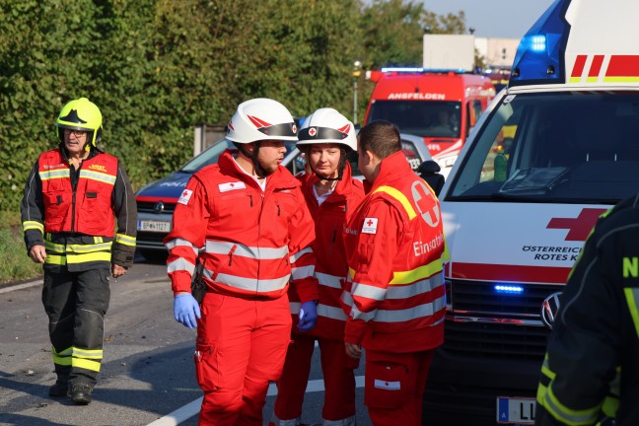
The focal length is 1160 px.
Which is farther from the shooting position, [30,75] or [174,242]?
[30,75]

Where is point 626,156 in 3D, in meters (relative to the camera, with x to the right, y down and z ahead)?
(1.75, -0.32, 6.58)

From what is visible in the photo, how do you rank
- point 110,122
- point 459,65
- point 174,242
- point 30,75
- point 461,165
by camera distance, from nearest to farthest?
point 174,242 → point 461,165 → point 30,75 → point 110,122 → point 459,65

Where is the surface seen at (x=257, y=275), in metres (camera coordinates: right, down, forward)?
(-0.29, 0.29, 5.40)

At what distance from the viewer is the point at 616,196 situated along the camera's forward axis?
20.1 ft

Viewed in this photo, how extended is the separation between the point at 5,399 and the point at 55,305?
666 mm

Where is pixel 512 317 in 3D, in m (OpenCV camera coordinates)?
(0.91, 0.49, 5.49)

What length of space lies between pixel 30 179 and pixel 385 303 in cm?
327

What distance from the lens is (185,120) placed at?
2284cm

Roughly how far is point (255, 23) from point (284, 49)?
11.4 ft

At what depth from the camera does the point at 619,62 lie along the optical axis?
6.79m

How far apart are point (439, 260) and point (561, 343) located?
271 centimetres

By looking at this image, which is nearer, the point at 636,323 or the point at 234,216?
the point at 636,323

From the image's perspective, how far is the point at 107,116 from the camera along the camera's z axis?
19.1 metres

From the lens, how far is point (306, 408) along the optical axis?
23.2 feet

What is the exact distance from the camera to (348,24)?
33.9 meters

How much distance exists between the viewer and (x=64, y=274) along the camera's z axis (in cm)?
741

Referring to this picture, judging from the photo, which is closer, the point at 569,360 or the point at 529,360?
the point at 569,360

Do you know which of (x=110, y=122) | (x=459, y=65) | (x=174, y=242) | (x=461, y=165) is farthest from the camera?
(x=459, y=65)

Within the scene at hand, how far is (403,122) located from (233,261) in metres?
16.3

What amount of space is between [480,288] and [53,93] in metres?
12.1

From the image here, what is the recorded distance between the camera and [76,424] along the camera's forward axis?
264 inches

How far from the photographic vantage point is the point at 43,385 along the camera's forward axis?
305 inches
